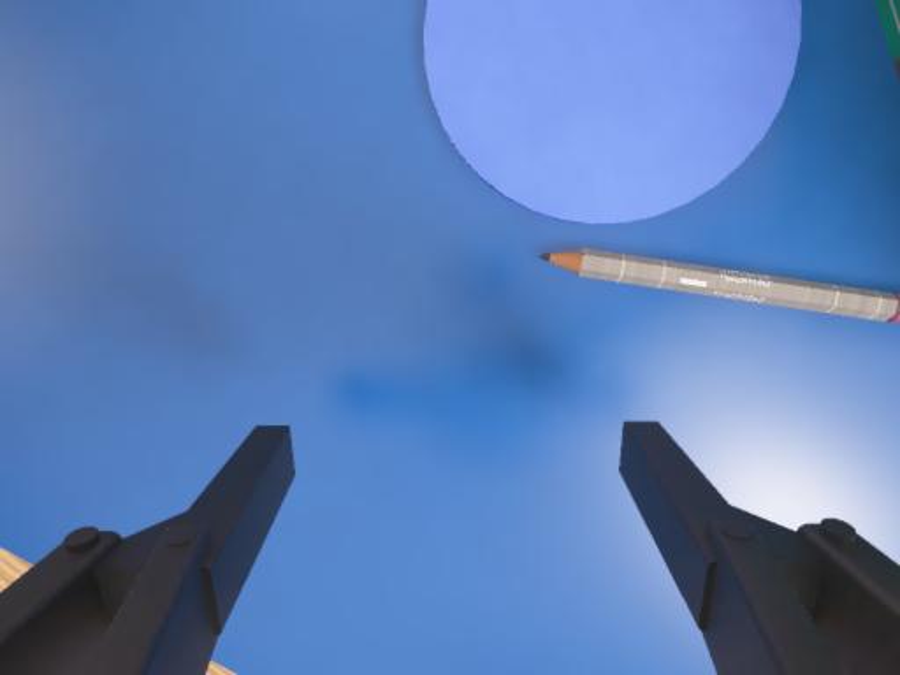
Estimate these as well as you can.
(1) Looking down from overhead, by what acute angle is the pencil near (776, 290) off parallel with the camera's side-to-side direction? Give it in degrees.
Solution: 9°.
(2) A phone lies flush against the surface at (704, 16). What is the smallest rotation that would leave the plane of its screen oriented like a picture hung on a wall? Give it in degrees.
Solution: 90°.
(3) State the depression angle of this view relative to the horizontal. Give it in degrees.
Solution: 83°.
